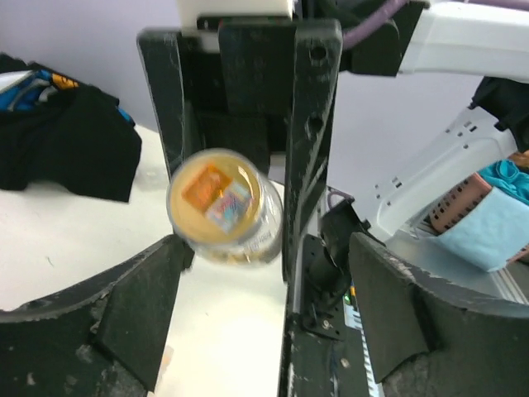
Grasp planning: width of the round gold lid in centimeters? 3.7
How far does the round gold lid at (213, 194) sit from the pink basket at (467, 194) in centimeters? 75.7
Hey, which is nearer the camera, the pink basket or the round gold lid? round gold lid
What's nearer the camera in this picture, the container at (225, 207) or the black cloth at (74, 142)? container
